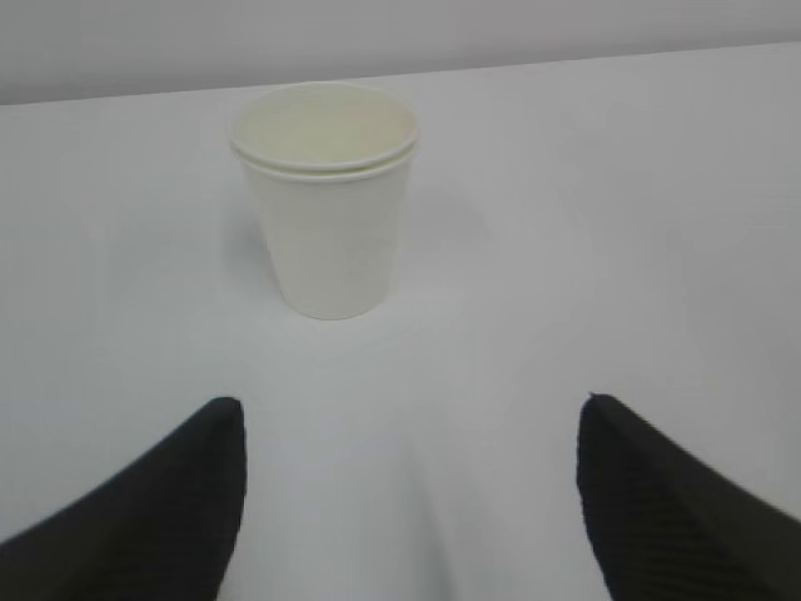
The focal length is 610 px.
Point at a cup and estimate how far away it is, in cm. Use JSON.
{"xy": [323, 150], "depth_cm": 27.2}
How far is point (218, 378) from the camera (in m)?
0.252
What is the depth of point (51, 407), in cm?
23.9
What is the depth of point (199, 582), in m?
0.090
